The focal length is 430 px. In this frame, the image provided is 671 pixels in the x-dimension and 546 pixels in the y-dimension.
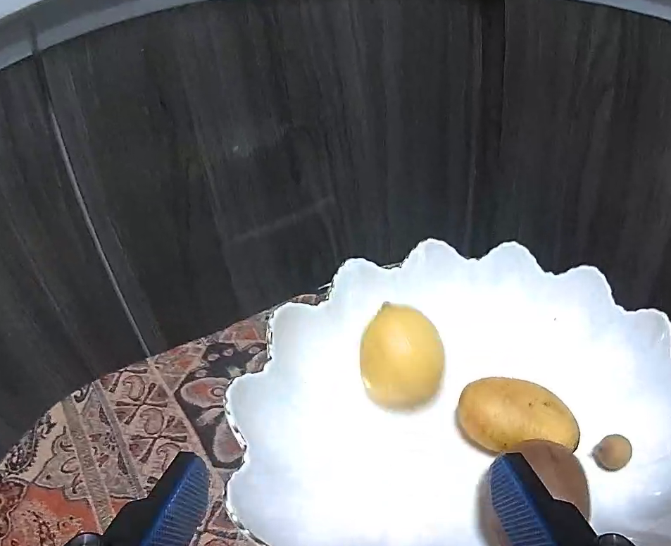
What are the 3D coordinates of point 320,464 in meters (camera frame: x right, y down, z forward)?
(-0.009, 0.106, 0.225)

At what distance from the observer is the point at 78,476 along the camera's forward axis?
0.792 ft

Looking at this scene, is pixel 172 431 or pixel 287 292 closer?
pixel 172 431

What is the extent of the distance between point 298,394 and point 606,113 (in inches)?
14.66

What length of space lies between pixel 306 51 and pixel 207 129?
113mm

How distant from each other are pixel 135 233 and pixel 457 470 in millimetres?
317

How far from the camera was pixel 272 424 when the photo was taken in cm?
22.1

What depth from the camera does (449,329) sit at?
0.29 metres

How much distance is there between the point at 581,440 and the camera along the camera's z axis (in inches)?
8.98

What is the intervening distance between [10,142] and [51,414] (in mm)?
223

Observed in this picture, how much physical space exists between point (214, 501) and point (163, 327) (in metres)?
0.22

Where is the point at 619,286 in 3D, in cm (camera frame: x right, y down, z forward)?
(30.0, 0.3, 38.9)

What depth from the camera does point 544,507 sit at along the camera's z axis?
0.08 m

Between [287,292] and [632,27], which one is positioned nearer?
[632,27]

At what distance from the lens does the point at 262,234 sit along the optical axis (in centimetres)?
42.6

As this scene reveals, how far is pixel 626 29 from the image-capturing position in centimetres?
27.7

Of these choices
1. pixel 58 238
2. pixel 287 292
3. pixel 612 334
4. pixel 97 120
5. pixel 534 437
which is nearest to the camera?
pixel 534 437

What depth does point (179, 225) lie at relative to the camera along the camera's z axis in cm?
37.4

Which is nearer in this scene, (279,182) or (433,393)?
(433,393)

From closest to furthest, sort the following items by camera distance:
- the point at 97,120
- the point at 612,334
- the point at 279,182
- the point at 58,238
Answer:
1. the point at 612,334
2. the point at 97,120
3. the point at 58,238
4. the point at 279,182

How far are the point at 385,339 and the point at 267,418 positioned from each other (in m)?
0.09

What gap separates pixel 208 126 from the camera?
346 millimetres

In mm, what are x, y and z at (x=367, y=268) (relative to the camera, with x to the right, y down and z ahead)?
(22, -3, 296)
